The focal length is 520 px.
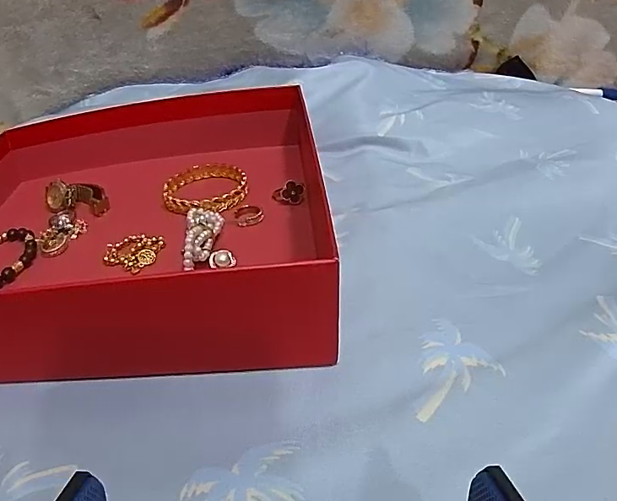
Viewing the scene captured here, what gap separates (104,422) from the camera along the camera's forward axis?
17.9 centimetres

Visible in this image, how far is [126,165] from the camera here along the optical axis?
1.273ft

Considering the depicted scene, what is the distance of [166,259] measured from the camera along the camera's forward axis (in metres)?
0.276

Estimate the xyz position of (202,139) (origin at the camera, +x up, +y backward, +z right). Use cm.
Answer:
(8.7, -39.0, -8.0)

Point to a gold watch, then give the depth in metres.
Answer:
(74, 192), 0.334 metres

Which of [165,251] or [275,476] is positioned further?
[165,251]

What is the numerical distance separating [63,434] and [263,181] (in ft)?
0.713

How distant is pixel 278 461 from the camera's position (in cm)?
16.4

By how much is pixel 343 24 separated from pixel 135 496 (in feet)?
1.479

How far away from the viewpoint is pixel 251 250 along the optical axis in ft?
0.910

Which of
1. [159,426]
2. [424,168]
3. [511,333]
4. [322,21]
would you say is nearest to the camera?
[159,426]

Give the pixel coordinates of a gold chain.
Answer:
[134,252]

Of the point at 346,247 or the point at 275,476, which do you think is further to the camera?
the point at 346,247

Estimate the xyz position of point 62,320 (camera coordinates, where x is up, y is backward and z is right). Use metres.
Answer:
(-0.024, -0.180, -0.092)

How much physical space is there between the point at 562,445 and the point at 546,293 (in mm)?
96

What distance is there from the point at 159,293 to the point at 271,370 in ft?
0.182

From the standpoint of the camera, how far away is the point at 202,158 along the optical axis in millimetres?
385

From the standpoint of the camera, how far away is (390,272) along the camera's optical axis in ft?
0.838

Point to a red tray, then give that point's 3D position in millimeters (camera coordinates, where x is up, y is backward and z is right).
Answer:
[116, 339], at (-32, -187, -73)

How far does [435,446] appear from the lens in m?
0.165

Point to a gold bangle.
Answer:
[202,188]
